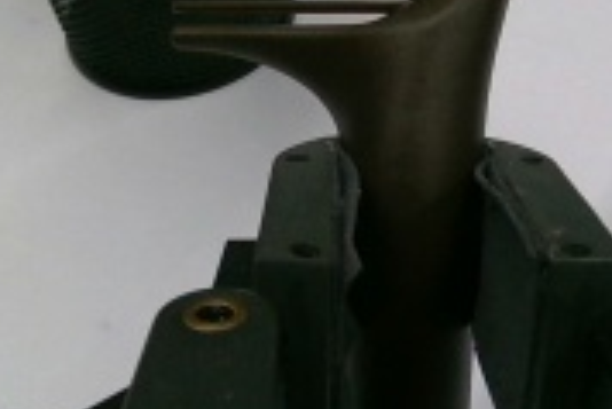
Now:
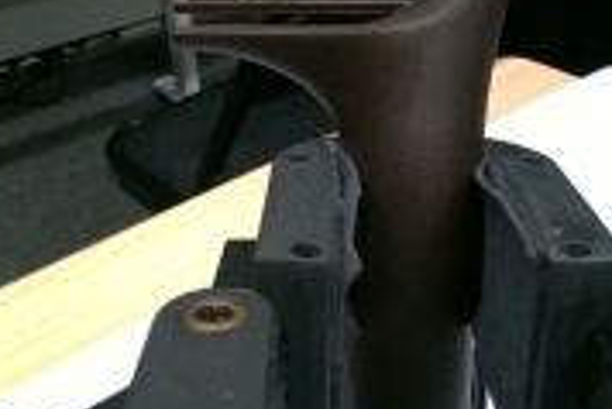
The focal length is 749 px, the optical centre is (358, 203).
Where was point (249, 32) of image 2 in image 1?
moved
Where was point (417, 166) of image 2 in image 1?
moved
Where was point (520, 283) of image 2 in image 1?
on the gripper
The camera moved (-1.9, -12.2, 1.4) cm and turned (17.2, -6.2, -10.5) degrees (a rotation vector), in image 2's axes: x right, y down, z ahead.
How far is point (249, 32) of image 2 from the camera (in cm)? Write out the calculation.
Same point in image 1: it moved, so can't triangulate
Estimated depth ≈ 9.8 cm
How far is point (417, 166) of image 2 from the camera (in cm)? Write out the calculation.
Same point in image 1: it moved, so can't triangulate
Estimated depth ≈ 9.6 cm
